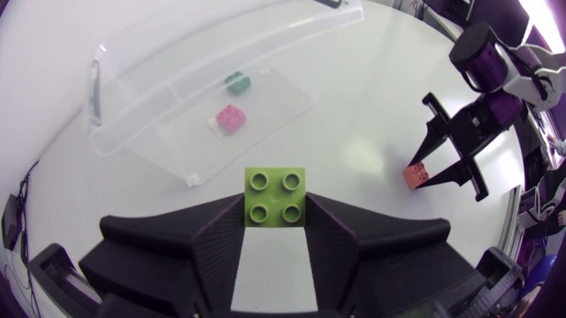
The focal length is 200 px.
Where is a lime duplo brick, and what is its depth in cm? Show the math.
Location: (275, 196)
Endpoints: (275, 167), (275, 227)
Size in the image = 227 - 167 = 60 px
Actual size ≈ 3.3 cm
Distance from the camera = focal length * actual size / size in the image = 200 * 3.3 / 60 = 11.0 cm
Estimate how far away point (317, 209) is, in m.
0.079
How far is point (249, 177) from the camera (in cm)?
10.6
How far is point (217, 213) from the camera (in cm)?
6.4
